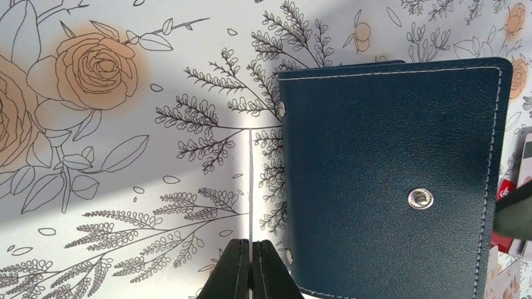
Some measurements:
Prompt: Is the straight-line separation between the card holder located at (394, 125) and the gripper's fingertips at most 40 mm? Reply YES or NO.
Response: NO.

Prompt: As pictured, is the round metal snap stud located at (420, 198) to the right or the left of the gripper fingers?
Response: Right.

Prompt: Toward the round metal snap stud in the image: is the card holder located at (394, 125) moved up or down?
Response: Down.

